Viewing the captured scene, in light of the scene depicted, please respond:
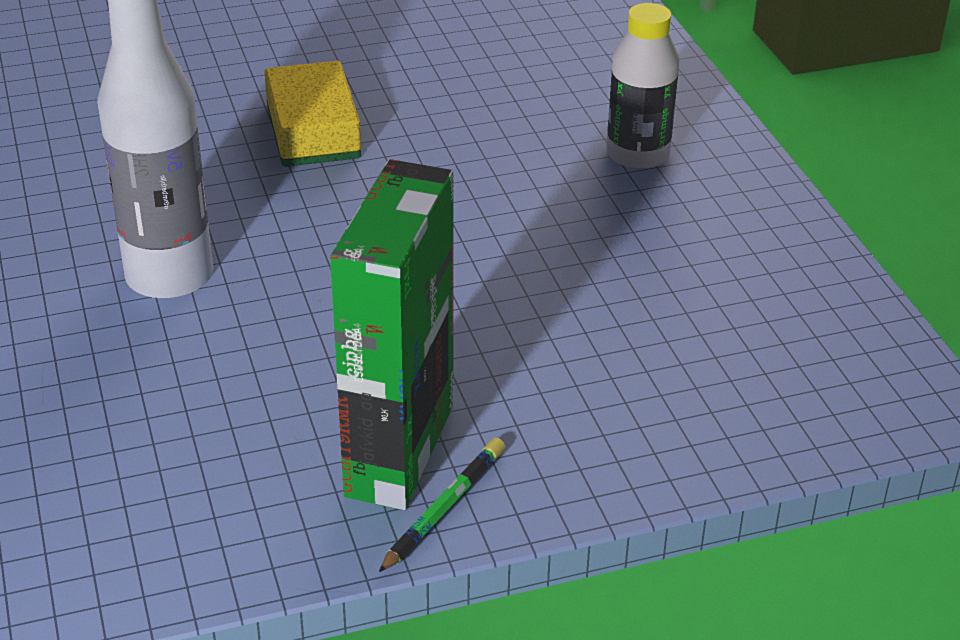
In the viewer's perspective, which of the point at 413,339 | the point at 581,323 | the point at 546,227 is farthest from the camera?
the point at 546,227

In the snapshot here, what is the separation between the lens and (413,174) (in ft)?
2.980

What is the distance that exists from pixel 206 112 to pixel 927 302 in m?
1.361

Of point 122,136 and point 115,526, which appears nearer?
point 115,526

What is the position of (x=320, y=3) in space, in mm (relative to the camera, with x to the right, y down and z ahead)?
(-138, -273, 1426)

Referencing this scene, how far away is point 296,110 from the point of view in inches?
48.35

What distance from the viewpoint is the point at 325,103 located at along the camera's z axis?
4.056 feet

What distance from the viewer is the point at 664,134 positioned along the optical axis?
4.008ft

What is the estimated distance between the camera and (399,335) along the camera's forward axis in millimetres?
871

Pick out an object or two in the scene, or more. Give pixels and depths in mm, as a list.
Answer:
- bottle (643, 90): 1191 mm
- sponge (312, 113): 1225 mm

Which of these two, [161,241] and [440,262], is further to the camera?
[161,241]

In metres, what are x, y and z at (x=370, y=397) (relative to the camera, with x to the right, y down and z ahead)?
(-0.060, 0.042, 0.905)

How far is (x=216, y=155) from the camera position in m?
1.240

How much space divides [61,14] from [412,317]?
0.662 metres

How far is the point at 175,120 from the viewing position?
1.028 meters

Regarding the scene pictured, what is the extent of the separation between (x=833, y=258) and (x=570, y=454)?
276 mm

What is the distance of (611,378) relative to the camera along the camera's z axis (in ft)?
3.435

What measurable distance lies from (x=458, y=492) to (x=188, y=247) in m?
0.268
